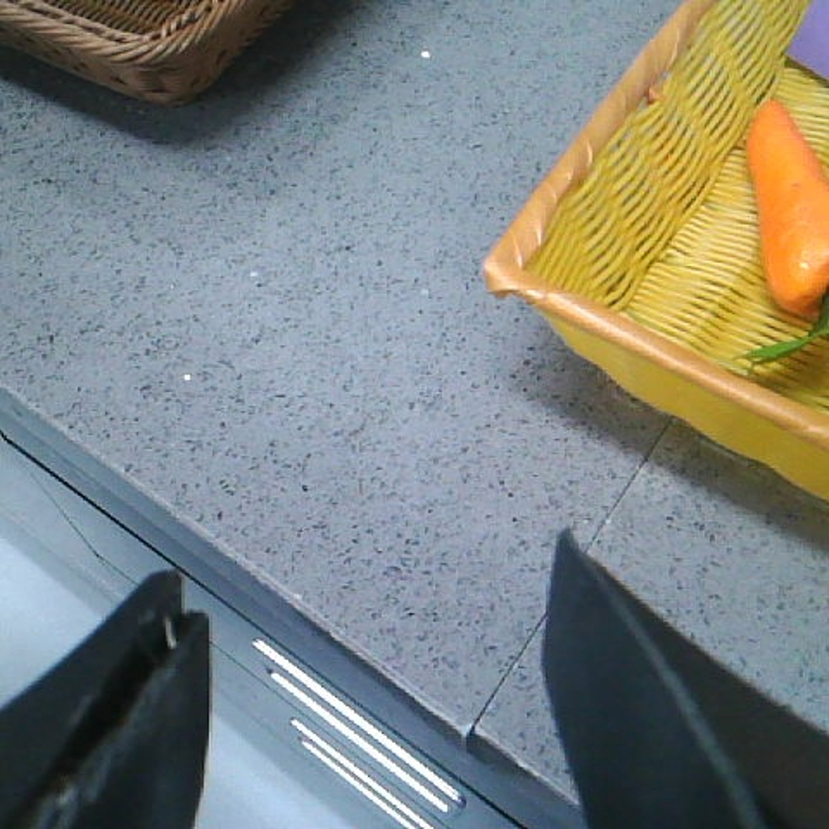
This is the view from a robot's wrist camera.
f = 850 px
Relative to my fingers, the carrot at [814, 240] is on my right.
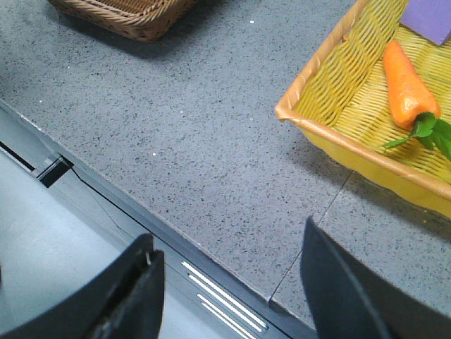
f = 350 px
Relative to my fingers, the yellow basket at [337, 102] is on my right.
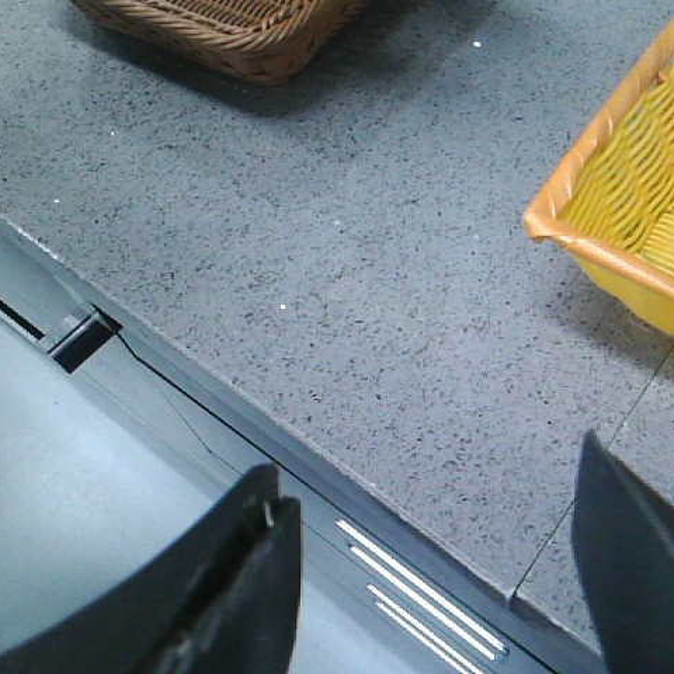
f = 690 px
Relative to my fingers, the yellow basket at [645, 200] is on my right.
